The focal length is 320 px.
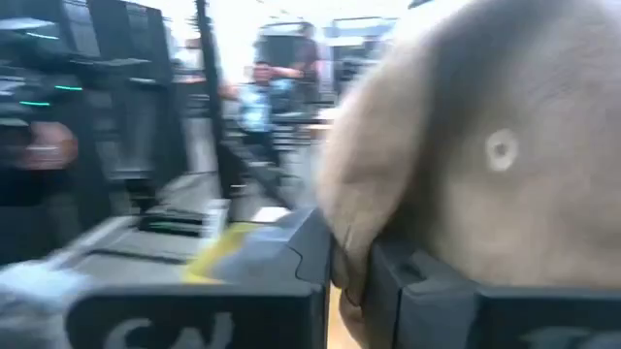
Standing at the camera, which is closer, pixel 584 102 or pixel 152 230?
pixel 584 102

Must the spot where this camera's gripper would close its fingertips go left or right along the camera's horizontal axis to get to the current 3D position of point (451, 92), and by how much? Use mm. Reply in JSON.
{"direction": "right", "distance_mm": 31}

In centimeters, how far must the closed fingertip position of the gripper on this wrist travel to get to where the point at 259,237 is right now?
38.2

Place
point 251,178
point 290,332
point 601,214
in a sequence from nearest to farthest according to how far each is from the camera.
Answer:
point 290,332
point 601,214
point 251,178

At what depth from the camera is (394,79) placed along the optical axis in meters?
0.08

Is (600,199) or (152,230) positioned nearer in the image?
(600,199)

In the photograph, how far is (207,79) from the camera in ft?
1.98

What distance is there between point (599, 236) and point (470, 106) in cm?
4.4

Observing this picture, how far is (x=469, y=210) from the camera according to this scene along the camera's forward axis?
8.9 centimetres

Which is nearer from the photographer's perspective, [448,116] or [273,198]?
[448,116]

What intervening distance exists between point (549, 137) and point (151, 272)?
2375 millimetres

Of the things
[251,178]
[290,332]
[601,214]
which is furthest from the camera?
[251,178]

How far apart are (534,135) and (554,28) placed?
0.090ft

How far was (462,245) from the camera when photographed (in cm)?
8.9

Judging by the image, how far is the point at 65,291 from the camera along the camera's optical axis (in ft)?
2.29

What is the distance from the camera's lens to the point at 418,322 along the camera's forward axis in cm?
5.3

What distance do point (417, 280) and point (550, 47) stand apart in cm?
7.0

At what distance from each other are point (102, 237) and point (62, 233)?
34.6 cm

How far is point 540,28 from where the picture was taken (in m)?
0.08

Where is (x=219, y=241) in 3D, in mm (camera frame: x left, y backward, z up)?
(175, -617, -135)

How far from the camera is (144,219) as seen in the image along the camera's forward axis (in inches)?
30.91

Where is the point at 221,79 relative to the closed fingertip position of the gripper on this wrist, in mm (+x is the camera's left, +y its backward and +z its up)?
(181, -505, 202)

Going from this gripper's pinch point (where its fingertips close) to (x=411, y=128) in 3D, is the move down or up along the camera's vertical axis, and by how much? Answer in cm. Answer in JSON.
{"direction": "up", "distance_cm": 3.1}

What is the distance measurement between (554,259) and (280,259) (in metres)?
0.07

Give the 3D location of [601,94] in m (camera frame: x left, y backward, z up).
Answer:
(-0.071, -0.076, 0.019)

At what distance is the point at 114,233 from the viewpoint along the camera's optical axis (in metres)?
2.59

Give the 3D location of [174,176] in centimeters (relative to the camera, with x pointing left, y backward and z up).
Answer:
(138.0, -321.9, -4.1)
